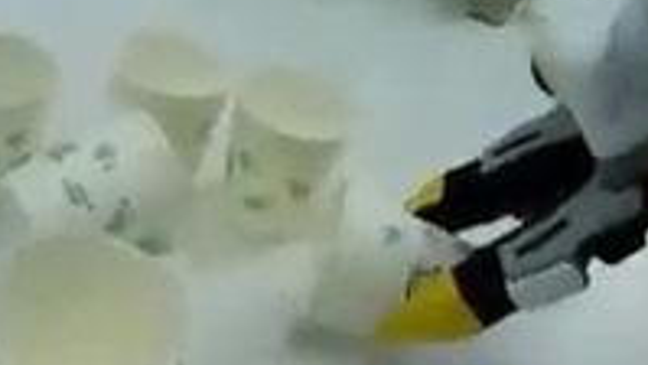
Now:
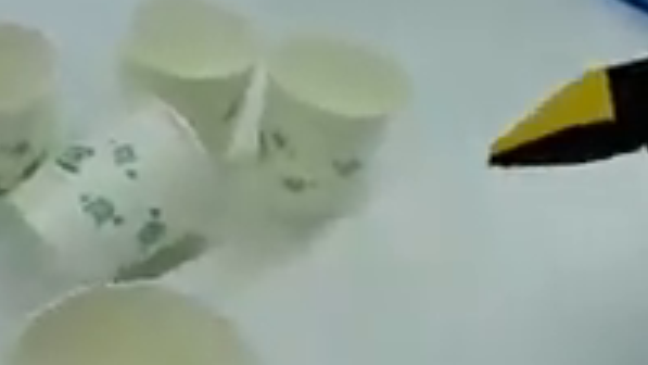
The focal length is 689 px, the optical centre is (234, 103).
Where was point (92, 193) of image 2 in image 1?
[72, 179]
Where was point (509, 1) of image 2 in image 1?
[479, 72]
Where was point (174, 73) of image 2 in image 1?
[157, 90]
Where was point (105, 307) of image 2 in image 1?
[68, 243]
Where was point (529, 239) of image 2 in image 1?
hidden
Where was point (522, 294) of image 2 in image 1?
hidden
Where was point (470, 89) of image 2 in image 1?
[434, 145]
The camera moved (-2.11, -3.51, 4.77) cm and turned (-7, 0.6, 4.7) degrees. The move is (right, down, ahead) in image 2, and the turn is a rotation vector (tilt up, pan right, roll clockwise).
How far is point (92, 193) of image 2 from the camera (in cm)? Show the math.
In image 1: (72, 179)
Lens distortion: small
Without the rotation = (72, 179) rotated by (7, -0.6, -4.7) degrees = (69, 108)
Parallax in y = 108 - 193 = -85 px
Pixels from centre = 108 - 103 = 5 px
Depth = (focal length × move down - pixels from centre × move ahead) / parallax = (689 × (-3.51) - 5 × 4.77) / (-85) = (-2418.39 - 23.85) / (-85) = -2442.24 / (-85) = 28.7 cm
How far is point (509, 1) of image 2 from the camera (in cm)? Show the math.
In image 1: (479, 72)
Lens distortion: too large to triangulate
Depth ≈ 65.2 cm
